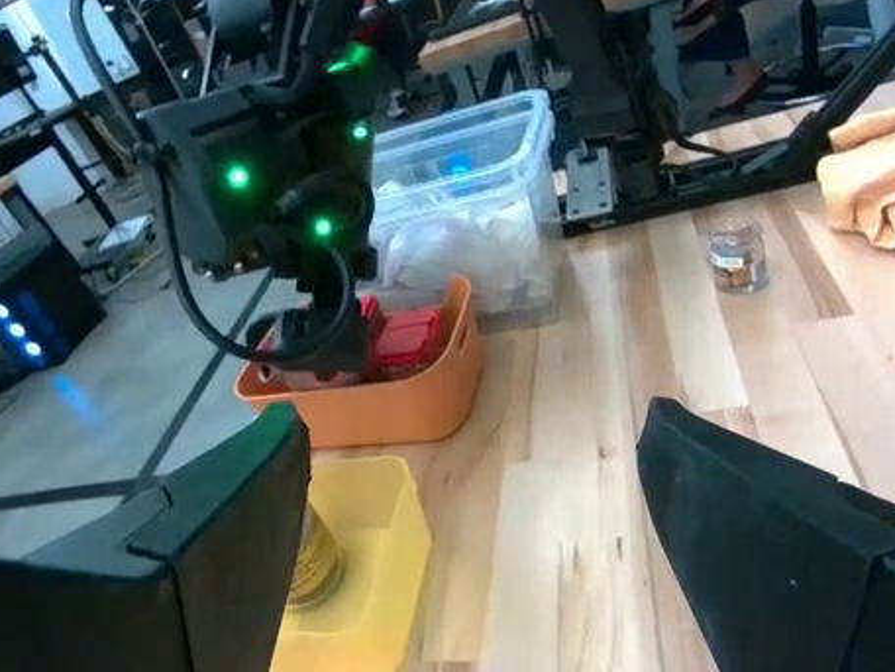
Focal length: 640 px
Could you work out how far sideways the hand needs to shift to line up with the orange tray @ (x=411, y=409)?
Best guess: 1.4 cm to the left.
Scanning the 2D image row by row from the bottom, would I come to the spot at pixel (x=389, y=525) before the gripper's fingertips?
Yes.
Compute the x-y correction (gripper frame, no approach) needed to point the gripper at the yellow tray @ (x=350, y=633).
It's 4.6 cm to the left and 22.4 cm down.
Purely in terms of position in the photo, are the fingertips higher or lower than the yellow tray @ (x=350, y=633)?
In the photo, the fingertips appear higher than the yellow tray @ (x=350, y=633).
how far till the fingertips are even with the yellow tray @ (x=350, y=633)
Still 17.5 cm.
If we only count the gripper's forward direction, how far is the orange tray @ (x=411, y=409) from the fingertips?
Something like 35.3 cm.
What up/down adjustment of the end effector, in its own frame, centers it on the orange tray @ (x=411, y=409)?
You'd move 17.8 cm down.
